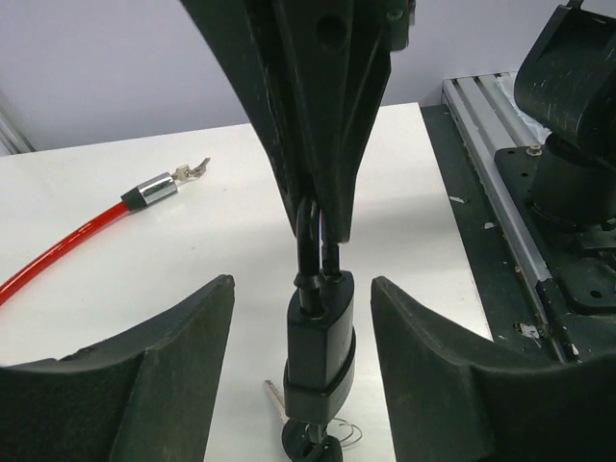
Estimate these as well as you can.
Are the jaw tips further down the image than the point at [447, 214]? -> Yes.
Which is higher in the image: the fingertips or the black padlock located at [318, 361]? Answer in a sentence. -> In the image, the fingertips appear higher than the black padlock located at [318, 361].
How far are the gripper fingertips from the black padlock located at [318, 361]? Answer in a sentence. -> The gap between the jaw tips and the black padlock located at [318, 361] is about 1.2 inches.
